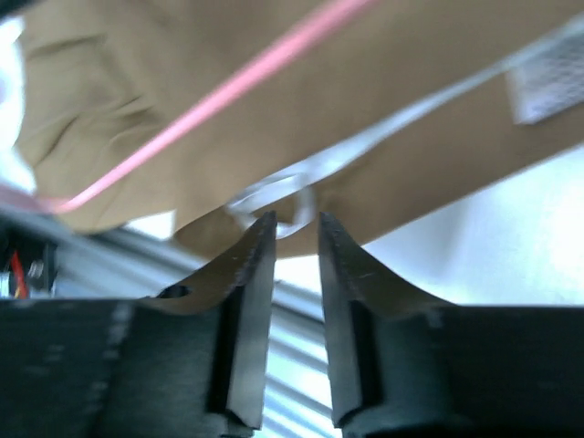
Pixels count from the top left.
Determine whether the spot at (306, 340) is positioned farther from the camera than the spot at (569, 265). Return JSON. -> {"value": true}
Going by depth from the camera, is the spot at (218, 282) the nearer one relative to the spot at (33, 131)? Return JSON. -> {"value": true}
What is the distance between the camera and the spot at (531, 298)? [cm] Return JSON. -> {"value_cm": 17.0}
How much distance separates the camera from the spot at (401, 248)? [cm] Return JSON. -> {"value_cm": 19.4}
